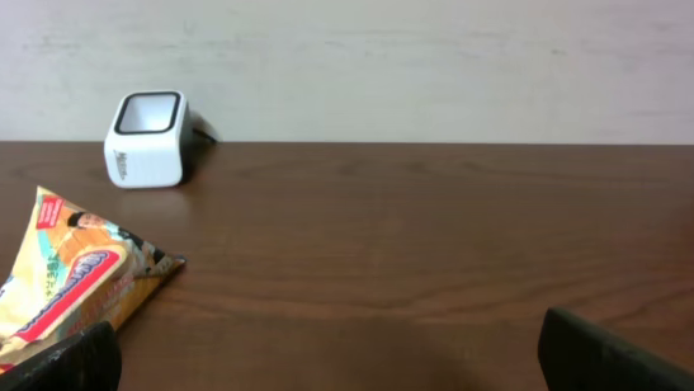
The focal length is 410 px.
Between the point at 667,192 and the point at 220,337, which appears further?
the point at 667,192

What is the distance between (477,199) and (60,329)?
1.325 ft

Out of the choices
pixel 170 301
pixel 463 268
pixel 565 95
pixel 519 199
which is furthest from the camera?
pixel 565 95

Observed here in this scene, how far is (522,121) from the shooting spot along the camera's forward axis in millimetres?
593

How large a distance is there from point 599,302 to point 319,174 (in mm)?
317

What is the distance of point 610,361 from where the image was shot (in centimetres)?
7.4

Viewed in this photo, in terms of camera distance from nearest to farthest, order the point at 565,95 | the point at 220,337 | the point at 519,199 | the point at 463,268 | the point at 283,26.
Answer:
the point at 220,337 < the point at 463,268 < the point at 519,199 < the point at 283,26 < the point at 565,95

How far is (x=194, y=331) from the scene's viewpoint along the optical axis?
29.9 centimetres

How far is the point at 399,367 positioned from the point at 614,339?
0.720 feet

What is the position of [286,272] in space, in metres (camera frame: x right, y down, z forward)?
(-0.054, 0.068, 0.358)

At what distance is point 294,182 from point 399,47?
0.222 metres

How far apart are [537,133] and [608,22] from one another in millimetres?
155

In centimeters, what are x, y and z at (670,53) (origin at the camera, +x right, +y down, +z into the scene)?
(40.9, -17.9, 54.9)

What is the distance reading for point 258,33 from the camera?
1.737 feet

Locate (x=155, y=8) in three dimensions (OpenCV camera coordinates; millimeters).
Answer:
(-245, -239, 512)

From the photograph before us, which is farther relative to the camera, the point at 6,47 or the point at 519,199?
the point at 6,47

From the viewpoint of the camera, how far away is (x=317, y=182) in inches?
19.68

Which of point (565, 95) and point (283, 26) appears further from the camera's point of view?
point (565, 95)

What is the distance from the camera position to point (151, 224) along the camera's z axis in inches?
16.51

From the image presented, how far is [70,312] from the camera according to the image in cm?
25.9

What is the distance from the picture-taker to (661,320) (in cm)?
32.1

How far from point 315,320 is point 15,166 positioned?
0.498m

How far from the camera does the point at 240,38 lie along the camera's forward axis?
20.93 inches
